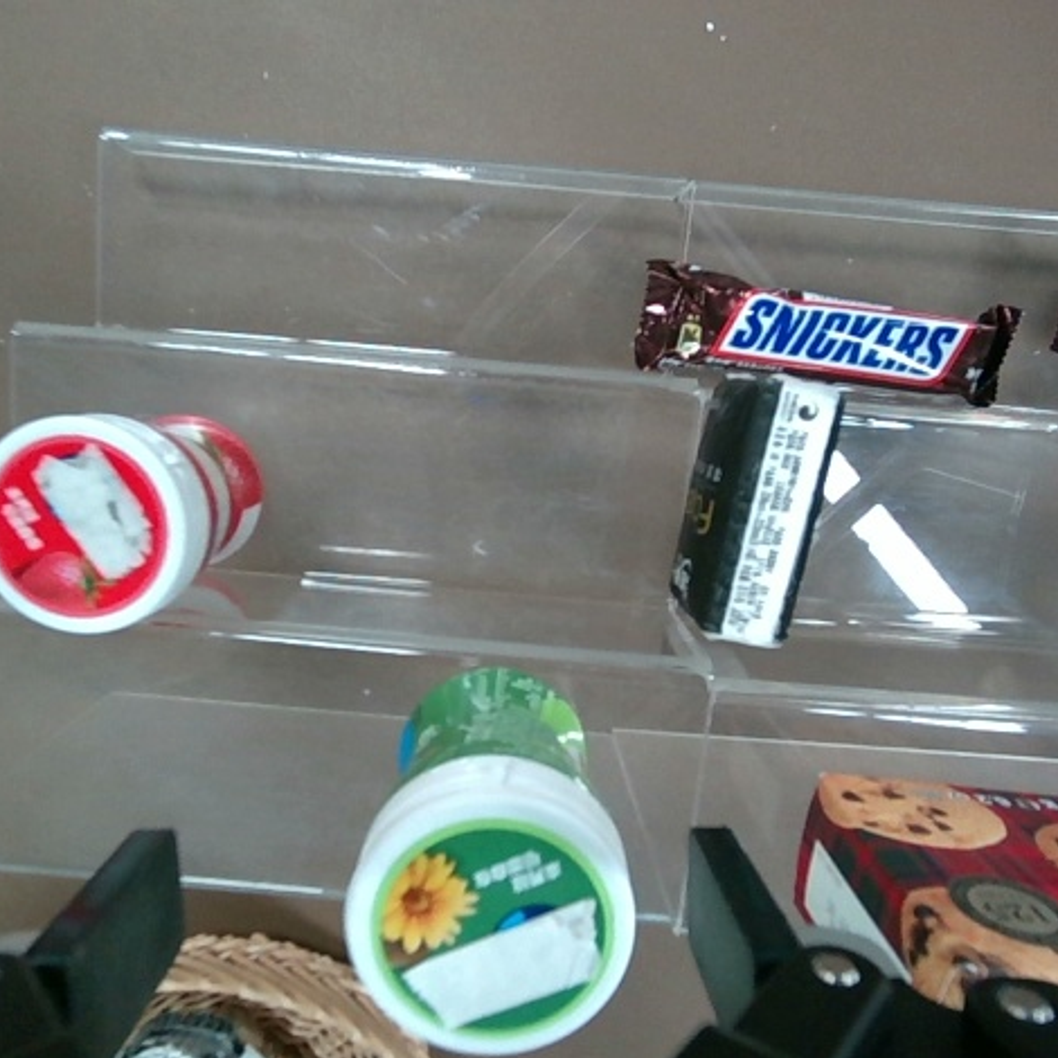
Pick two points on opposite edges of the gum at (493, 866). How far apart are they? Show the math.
Actual size ≈ 5.3 cm
Edge pixels: (374, 821), (635, 920)
Apparent size = √((635 - 374)² + (920 - 821)²) = 279 px
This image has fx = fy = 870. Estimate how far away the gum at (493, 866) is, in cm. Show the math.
Depth = focal length · actual size / apparent size = 870 · 5.3 / 279 = 16.5 cm
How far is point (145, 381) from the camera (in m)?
0.288
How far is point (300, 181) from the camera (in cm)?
36.3
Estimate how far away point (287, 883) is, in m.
0.253
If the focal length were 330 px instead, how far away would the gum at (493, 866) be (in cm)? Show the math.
Depth = focal length · actual size / apparent size = 330 · 5.3 / 279 = 6.3 cm
